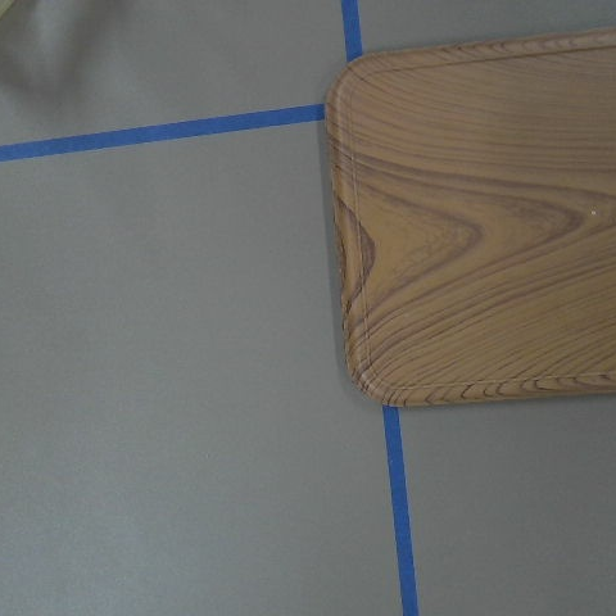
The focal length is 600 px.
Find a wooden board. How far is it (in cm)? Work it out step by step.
Position in the image: (512, 173)
Opposite edges: (506, 41), (534, 395)
Span in pixels = √((534 - 506)² + (395 - 41)²) = 355 px
Actual span ≈ 21.5 cm
Depth = focal length × actual span / span in pixels = 600 × 21.5 / 355 = 36.3 cm
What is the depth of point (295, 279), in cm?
38.5
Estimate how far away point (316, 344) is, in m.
0.385
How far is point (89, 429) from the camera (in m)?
0.401
